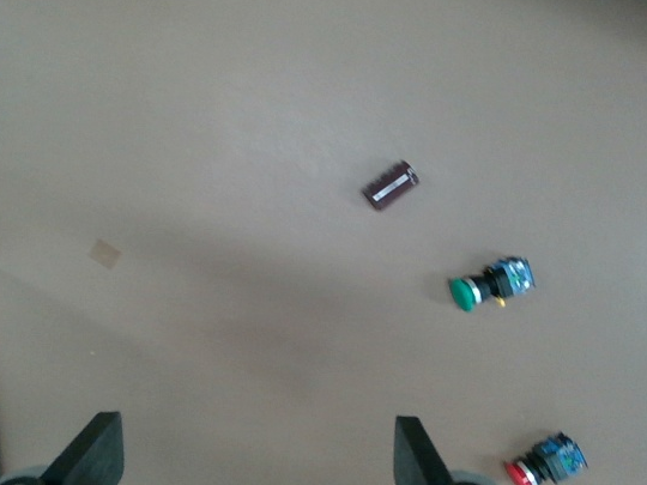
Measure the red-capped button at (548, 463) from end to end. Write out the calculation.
Real size ~ 8.1 cm
Edge pixels: (514, 483), (577, 447)
Size in the image = sqrt((577 - 514)**2 + (483 - 447)**2) = 73 px
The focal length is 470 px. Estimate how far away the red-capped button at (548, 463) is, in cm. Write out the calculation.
Distance from the camera = focal length * real size / size in the image = 470 * 8.1 / 73 = 52.2 cm
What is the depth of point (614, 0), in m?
0.472
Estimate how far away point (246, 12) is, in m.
0.478
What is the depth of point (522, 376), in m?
0.527
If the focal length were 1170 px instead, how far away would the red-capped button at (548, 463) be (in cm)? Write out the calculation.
Distance from the camera = focal length * real size / size in the image = 1170 * 8.1 / 73 = 129.8 cm
